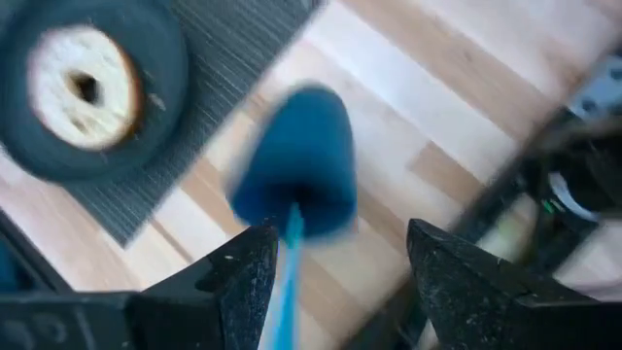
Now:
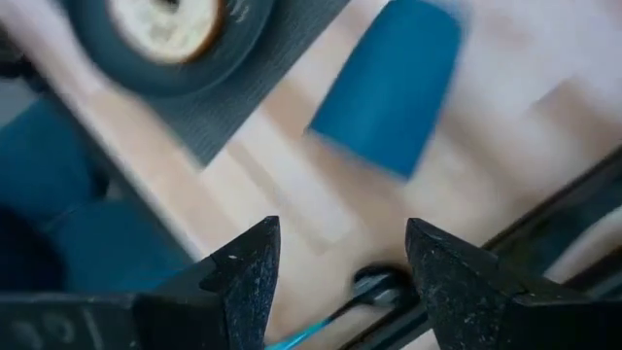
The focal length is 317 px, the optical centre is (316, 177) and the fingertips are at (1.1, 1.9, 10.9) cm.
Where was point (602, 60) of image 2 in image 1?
[447, 128]
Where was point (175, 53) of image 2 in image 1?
[97, 140]
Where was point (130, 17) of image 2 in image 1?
[55, 111]
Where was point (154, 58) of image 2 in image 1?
[77, 145]
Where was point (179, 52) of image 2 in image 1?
[101, 138]
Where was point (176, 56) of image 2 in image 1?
[98, 143]
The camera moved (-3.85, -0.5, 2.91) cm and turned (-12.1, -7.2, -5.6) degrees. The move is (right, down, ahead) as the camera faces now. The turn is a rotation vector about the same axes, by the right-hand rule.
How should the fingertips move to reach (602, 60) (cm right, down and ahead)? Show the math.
Match in image 1: (447, 128)
Lens distortion: small
Without the rotation = (447, 128) rotated by (12.1, 7.2, 5.6) degrees = (514, 67)
Parallax in x = 514 - 602 = -88 px
Pixels from centre = 514 - 316 = 198 px
Depth = (focal length · move right - pixels from centre · move ahead) / parallax = (317 · (-3.85) - 198 · 2.91) / (-88) = (-1220.45 - 576.18) / (-88) = -1796.63 / (-88) = 20.4 cm
Right of the camera ≈ 18.6 cm
Down from the camera ≈ -7.7 cm
From the fingertips = (right, down, depth) - fingertips = (18.6, -7.7, 20.4) - (1.1, 1.9, 10.9) = (17.5, -9.6, 9.5) cm
Between the fingers? no
